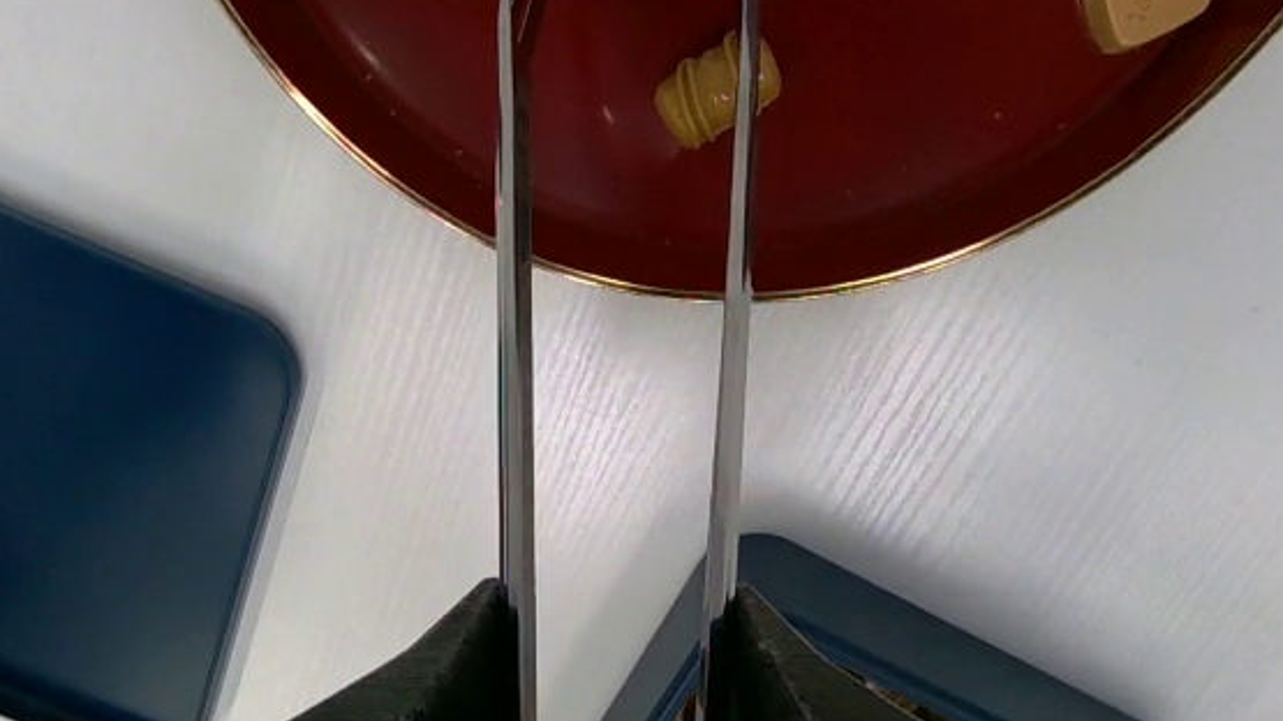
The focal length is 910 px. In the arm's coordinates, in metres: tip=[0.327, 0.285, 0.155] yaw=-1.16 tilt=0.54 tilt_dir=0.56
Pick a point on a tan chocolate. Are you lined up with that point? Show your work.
Tan chocolate: pixel (720, 88)
Going straight down, the gripper lands at: (665, 394)
Offset right in the picture ≈ 0.014 m
Offset up in the picture ≈ 0.084 m
Picture right, in the arm's axes = (cos(yaw), sin(yaw)) = (cos(-1.16), sin(-1.16)) = (0.399, -0.917)
Picture up, in the arm's axes = (-sin(yaw), cos(yaw)) = (0.917, 0.399)
Move = offset right * picture right + offset up * picture up = 0.014 * (0.399, -0.917) + 0.084 * (0.917, 0.399) = (0.083, 0.021) m
Goal = tip + move = (0.327, 0.285) + (0.083, 0.021) = (0.410, 0.306) m
Length of the move = sqrt(0.083^2 + 0.021^2) = 0.086 m
Lined up (within 0.02 m)? 0.086 >= 0.02, so no
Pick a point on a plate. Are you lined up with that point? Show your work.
Plate: pixel (930, 188)
Going straight down, the gripper lands at: (665, 394)
Offset right in the picture ≈ 0.071 m
Offset up in the picture ≈ 0.061 m
Picture right, in the arm's axes = (cos(yaw), sin(yaw)) = (cos(-1.16), sin(-1.16)) = (0.399, -0.917)
Picture up, in the arm's axes = (-sin(yaw), cos(yaw)) = (0.917, 0.399)
Move = offset right * picture right + offset up * picture up = 0.071 * (0.399, -0.917) + 0.061 * (0.917, 0.399) = (0.084, -0.041) m
Goal = tip + move = (0.327, 0.285) + (0.084, -0.041) = (0.411, 0.244) m
Length of the move = sqrt(0.084^2 + (-0.041)^2) = 0.093 m
Lined up (within 0.02 m)? 0.093 >= 0.02, so no
